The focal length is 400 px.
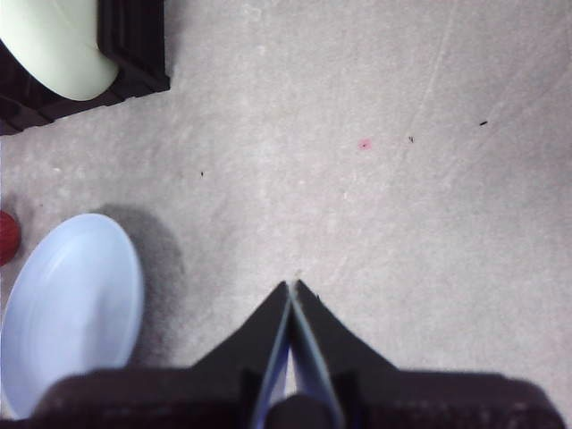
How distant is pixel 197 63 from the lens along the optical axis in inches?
16.17

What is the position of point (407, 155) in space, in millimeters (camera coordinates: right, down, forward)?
(92, -46, 322)

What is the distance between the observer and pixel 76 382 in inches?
2.16

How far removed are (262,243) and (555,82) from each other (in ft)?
0.844

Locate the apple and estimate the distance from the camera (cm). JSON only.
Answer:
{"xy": [7, 236], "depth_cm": 44.5}

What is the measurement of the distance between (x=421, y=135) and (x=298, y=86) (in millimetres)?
119

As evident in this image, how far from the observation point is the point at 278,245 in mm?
353

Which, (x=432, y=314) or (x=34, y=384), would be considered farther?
(x=34, y=384)

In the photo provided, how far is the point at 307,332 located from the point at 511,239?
0.247 meters

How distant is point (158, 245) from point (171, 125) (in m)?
0.123

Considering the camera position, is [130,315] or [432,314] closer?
[432,314]

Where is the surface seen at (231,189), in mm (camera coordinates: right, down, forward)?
(-57, -23, 377)

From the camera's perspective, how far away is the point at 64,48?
0.316m

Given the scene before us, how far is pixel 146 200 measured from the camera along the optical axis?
41.2cm

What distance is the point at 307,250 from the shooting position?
0.343 meters

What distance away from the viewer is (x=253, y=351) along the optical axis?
85 millimetres

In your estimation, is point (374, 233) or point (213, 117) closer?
point (374, 233)

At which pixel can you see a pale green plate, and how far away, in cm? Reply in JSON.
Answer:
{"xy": [54, 46], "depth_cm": 30.7}

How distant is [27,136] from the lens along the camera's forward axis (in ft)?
1.608
